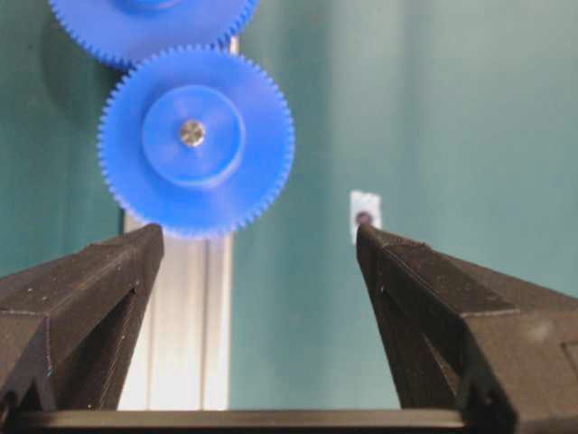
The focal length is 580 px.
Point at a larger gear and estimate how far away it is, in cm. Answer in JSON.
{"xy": [197, 133], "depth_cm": 27.1}
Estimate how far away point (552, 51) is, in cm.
39.2
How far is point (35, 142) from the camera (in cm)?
36.9
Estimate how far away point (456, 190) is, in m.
0.366
